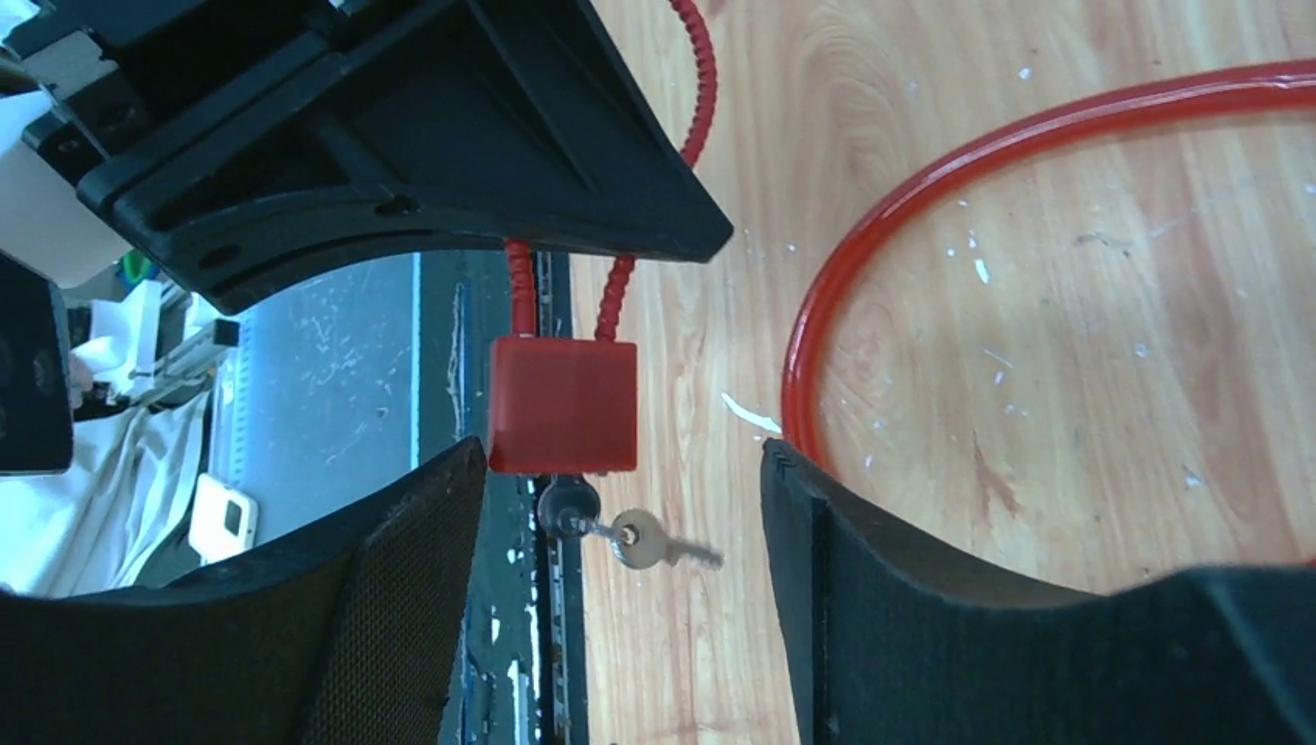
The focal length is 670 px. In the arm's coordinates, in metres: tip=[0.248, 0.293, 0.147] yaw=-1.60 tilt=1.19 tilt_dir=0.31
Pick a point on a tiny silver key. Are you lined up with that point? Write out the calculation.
Tiny silver key: at (641, 539)
Where the gripper would land if it went straight down: (628, 456)
Error right in the image ~ -0.009 m
Error up in the image ~ -0.019 m
Image right, in the arm's axes = (cos(yaw), sin(yaw)) = (cos(-1.60), sin(-1.60)) = (-0.029, -1.000)
Image up, in the arm's axes = (-sin(yaw), cos(yaw)) = (1.000, -0.029)
Move = error right * image right + error up * image up = -0.009 * (-0.029, -1.000) + (-0.019) * (1.000, -0.029) = (-0.019, 0.010) m
Target = tip + move = (0.248, 0.293) + (-0.019, 0.010) = (0.229, 0.303) m
Distance to move = sqrt((-0.019)**2 + 0.010**2) = 0.021 m
Lined up (within 0.02 m)? 0.021 >= 0.02, so no
